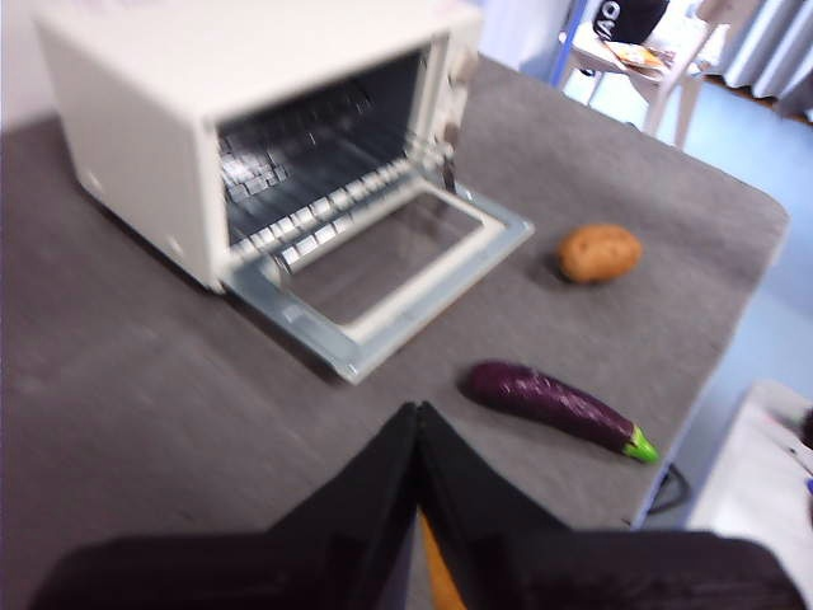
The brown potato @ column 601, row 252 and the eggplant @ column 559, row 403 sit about 19.9 cm from each other.
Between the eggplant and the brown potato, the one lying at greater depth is the brown potato.
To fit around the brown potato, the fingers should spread 6.3 cm.
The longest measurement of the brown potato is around 9.1 cm.
